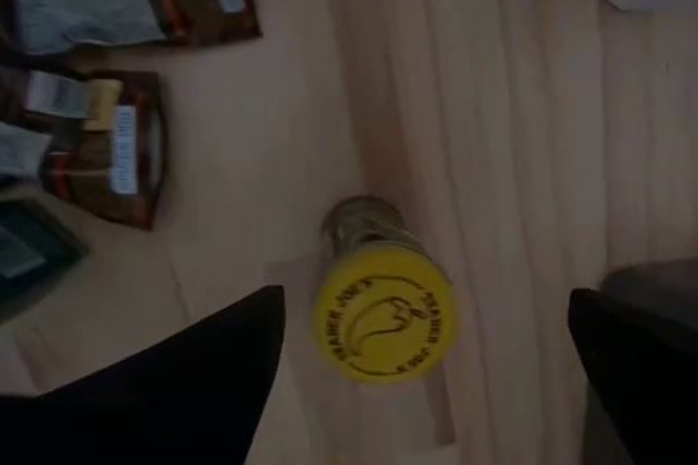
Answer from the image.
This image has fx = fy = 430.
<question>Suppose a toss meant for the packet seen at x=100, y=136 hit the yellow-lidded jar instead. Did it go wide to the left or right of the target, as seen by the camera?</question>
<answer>Right</answer>
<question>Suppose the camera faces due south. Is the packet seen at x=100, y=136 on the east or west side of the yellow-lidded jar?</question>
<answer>East</answer>
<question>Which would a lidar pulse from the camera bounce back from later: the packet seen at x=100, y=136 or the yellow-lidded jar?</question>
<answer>The packet</answer>
